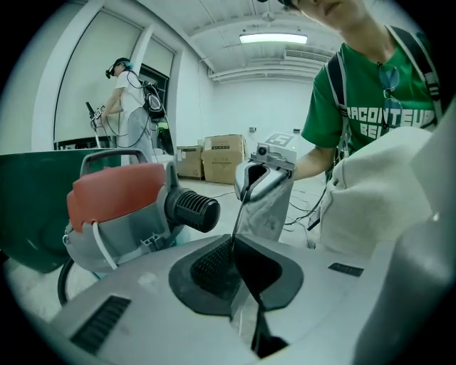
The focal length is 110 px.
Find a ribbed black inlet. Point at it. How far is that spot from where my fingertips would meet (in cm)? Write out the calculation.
Where the fingertips would meet: at (237, 231), depth: about 11.0 cm
Ribbed black inlet: at (194, 209), depth: about 13.5 cm
Forward = object depth - fingertip depth = 13.5 - 11.0 = 2.5 cm
Right of the fingertips: about -5.6 cm
Down from the fingertips: about -1.6 cm
Straight-line distance = sqrt(forward^2 + right^2 + down^2) = sqrt(2.5^2 + (-5.6)^2 + (-1.6)^2) = 6.3 cm
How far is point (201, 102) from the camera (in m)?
2.082
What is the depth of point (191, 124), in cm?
189.9
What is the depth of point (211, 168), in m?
1.485
